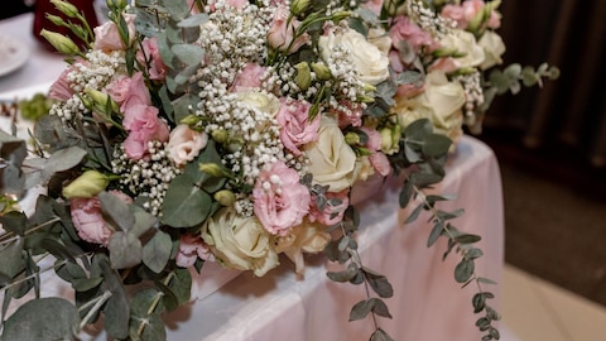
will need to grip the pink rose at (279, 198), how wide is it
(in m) ~0.054 meters.
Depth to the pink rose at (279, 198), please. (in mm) ~1117 millimeters.
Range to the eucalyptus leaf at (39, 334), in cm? ~106.7 centimeters.
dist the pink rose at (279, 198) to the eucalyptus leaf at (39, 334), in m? ~0.260 meters.
